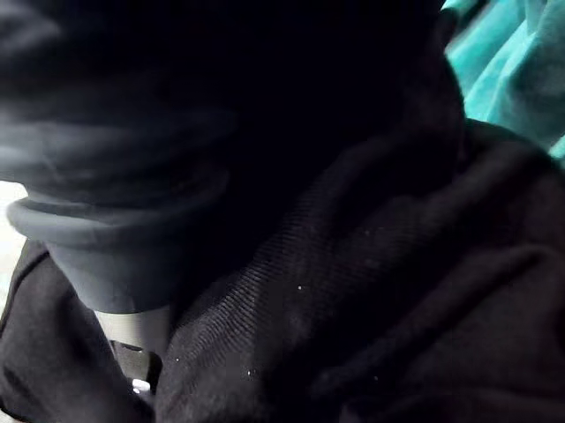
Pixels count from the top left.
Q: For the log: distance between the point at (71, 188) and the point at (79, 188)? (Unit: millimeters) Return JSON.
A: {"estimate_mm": 2}
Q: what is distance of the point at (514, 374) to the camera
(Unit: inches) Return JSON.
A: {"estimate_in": 2.0}
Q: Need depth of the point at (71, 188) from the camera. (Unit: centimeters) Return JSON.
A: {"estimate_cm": 6.1}
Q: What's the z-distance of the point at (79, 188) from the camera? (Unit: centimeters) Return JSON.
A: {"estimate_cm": 6.0}
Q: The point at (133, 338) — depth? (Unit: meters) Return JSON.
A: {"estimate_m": 0.072}
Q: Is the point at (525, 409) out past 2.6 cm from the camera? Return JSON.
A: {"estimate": true}
